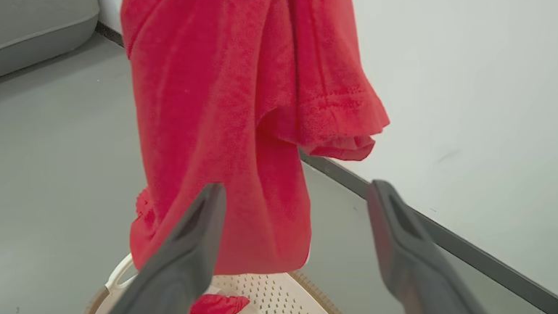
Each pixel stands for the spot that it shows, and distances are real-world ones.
Q: What's the as-the-crow-flies distance from point (475, 181) to point (97, 170)? No need to be exact.
A: They're about 70 cm apart.
Q: Does point (405, 91) appear deeper in the image than point (97, 170)? (Y/N)
A: N
Q: the depth at point (92, 87)? No need to be exact.
A: That's 100 cm.
Q: which is deeper point (464, 68) or point (11, 138)
A: Point (11, 138) is farther.
Q: How far is point (475, 181) from me, looking through this camera? No need to be exact.
A: About 51 cm from the camera.
Q: Range to point (87, 72)? No need to be exact.
A: 106 cm.
Q: How far are point (405, 91) and point (92, 87) from each other? No need to be exact.
A: Just about 84 cm.
